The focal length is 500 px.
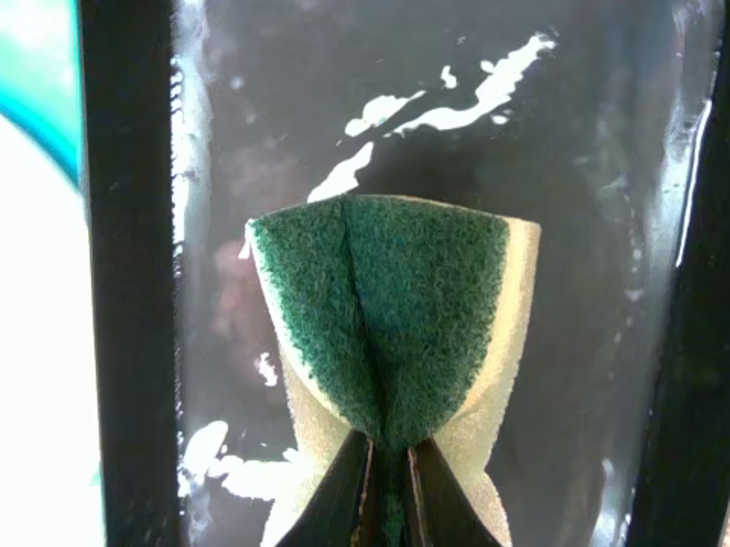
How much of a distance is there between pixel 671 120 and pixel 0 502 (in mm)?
288

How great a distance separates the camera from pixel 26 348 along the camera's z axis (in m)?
0.19

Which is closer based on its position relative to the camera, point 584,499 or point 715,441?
point 715,441

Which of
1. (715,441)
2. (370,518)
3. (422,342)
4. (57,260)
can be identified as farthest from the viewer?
(57,260)

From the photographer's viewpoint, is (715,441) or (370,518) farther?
(715,441)

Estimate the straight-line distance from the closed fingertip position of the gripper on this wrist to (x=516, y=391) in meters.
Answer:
0.09

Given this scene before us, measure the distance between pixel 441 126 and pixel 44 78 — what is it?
0.441 ft

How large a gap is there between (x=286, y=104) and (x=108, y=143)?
54 mm

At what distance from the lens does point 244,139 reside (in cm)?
16.6

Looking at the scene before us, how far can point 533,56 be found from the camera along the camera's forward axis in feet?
0.49

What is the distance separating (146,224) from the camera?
15.9 centimetres

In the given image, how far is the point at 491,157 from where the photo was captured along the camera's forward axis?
0.16 meters

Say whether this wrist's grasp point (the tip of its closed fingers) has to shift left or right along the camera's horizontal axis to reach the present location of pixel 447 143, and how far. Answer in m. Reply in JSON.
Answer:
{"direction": "right", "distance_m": 0.023}

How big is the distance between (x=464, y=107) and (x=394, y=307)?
3.63 inches

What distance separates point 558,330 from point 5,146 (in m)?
0.20

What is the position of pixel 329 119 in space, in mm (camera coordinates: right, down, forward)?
(-11, -50, 161)

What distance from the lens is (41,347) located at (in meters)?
0.19

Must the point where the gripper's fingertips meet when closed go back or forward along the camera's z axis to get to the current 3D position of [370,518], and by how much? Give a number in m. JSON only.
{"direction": "back", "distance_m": 0.033}

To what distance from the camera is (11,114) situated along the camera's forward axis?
6.83 inches

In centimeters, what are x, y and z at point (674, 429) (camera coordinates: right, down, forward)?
(10.2, 5.2, 15.8)

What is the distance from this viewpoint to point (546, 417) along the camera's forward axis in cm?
17.4

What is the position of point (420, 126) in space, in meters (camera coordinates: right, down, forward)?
(0.018, -0.047, 0.159)

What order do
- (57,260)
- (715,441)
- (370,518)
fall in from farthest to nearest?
(57,260) > (715,441) > (370,518)

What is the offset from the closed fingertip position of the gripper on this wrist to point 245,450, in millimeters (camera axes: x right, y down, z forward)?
(-49, 33, 94)

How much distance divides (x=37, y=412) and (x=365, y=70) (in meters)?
0.18

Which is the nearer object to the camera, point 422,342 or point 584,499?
point 422,342

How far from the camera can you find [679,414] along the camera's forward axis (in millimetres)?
155
